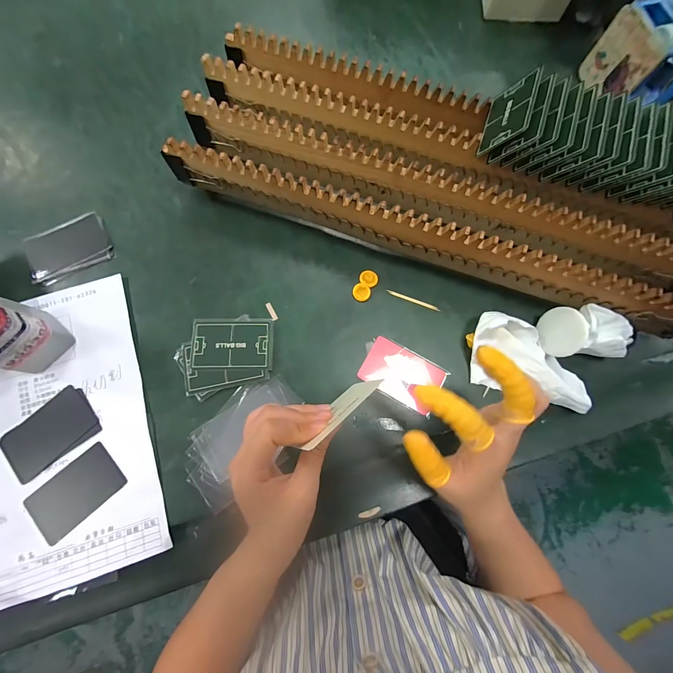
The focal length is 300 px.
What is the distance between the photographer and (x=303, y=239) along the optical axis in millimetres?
372

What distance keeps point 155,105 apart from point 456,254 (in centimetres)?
44.5

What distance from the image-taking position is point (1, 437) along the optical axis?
1.018ft

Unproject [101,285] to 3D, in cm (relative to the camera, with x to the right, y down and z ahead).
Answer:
(-27.3, -5.9, 34.9)

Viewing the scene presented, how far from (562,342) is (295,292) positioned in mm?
297

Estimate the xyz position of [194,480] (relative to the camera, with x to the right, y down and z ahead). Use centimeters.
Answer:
(-14.3, 14.5, 30.3)

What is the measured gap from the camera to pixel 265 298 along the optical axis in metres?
0.35

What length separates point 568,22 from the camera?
17.81 inches

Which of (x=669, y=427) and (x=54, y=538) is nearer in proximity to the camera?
(x=54, y=538)

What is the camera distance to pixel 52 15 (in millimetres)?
446

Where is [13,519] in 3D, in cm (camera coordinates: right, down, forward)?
(-31.3, 17.8, 29.2)

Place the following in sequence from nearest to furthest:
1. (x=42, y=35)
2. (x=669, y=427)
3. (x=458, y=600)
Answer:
(x=458, y=600)
(x=42, y=35)
(x=669, y=427)

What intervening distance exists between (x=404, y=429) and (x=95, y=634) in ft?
4.23

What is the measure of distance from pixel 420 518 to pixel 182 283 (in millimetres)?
425

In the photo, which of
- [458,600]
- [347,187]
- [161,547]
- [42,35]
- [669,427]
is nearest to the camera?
[458,600]

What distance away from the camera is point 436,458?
0.720 ft

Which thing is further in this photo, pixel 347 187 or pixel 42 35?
pixel 42 35

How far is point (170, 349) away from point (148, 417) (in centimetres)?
7.5

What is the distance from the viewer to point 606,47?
391mm

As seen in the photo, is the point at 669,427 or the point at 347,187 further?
the point at 669,427

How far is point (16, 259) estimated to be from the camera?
1.170 feet

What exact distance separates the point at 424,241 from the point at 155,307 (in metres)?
0.31

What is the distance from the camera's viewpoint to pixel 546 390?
32.4 centimetres
